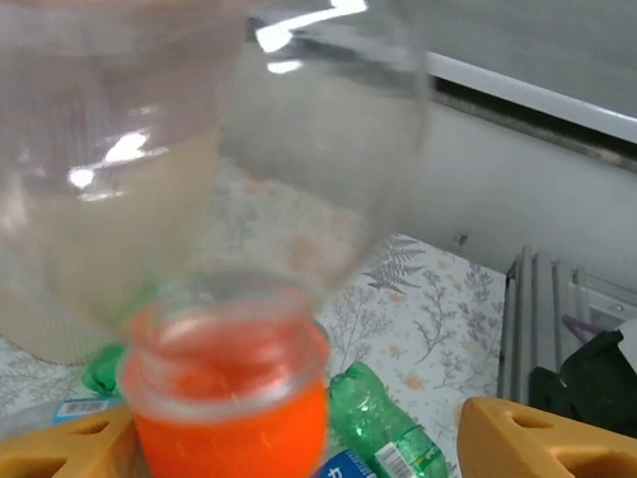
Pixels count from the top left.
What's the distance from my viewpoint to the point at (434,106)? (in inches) 28.8 in
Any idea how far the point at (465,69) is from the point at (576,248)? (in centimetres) 34.0 cm
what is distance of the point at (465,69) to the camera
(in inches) 26.2 in
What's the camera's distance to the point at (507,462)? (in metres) 0.074 m
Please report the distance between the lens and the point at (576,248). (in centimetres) 79.1 cm
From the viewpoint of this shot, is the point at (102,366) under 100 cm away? Yes
